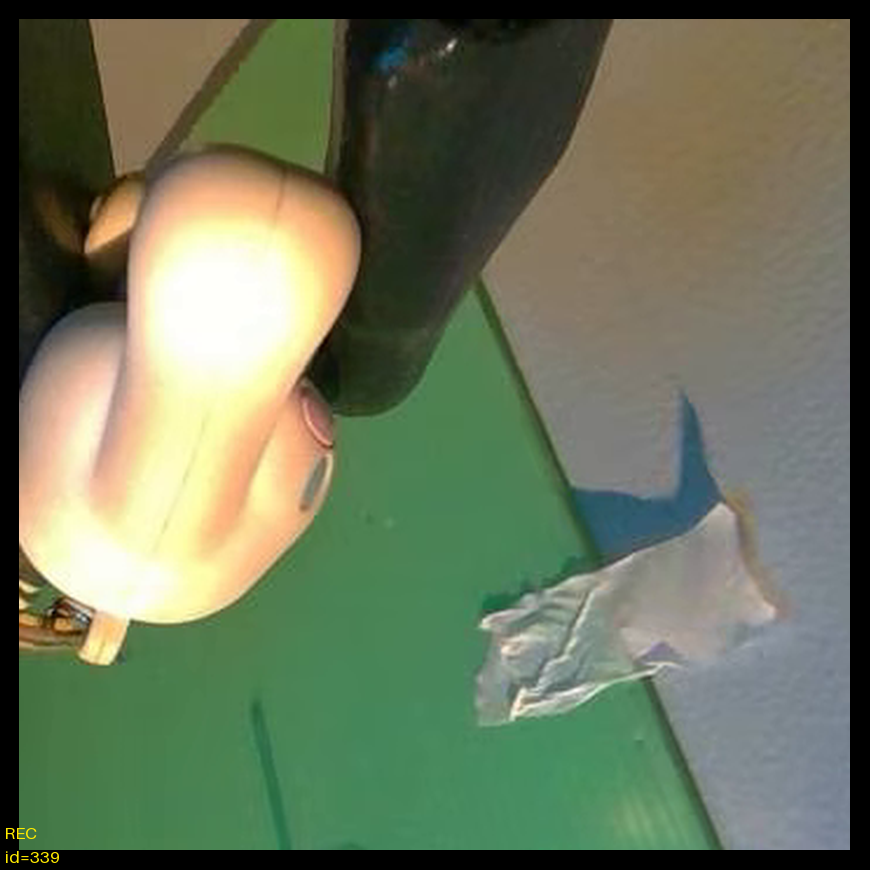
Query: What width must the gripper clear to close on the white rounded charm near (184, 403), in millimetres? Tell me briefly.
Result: Around 25 millimeters across.
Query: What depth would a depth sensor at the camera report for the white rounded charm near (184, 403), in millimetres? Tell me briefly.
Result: About 68 millimeters from the camera.
